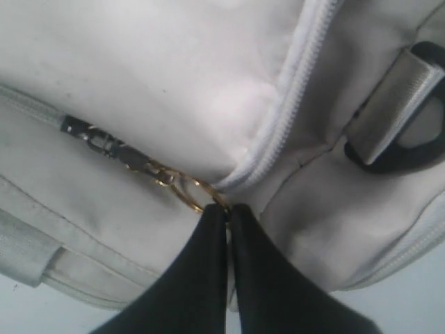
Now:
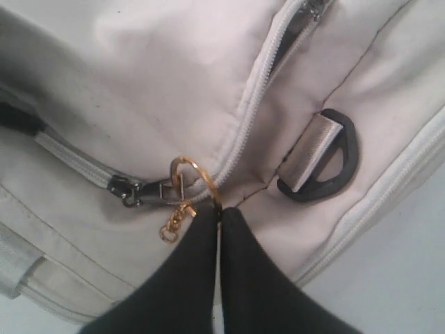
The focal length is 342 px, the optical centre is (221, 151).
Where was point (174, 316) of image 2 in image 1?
on the gripper
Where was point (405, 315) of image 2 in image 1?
[437, 261]
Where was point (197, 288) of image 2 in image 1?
on the gripper
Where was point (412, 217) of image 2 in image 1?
out of view
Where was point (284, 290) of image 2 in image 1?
on the gripper
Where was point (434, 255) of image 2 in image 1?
out of view
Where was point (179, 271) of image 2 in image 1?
on the gripper
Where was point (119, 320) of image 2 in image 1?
on the gripper
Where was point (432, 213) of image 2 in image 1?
out of view
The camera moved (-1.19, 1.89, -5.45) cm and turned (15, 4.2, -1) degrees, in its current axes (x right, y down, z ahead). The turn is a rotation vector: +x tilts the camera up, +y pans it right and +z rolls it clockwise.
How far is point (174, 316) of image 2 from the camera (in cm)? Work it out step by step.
Match in image 1: it moves with the camera, so can't triangulate
Depth: about 6.2 cm
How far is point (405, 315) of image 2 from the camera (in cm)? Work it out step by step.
Match in image 1: (437, 261)
Lens distortion: small
Without the rotation = (437, 261) rotated by (-15, -4.2, 1) degrees = (426, 368)
Disparity in y = 368 - 315 = 53 px
Pixels from centre = 368 - 151 = 217 px
Depth = (focal length * move down - pixels from centre * move ahead) / disparity = (342 * 1.89 - 217 * (-5.45)) / 53 = (646.38 - (-1182.65)) / 53 = 1829.03 / 53 = 34.5 cm
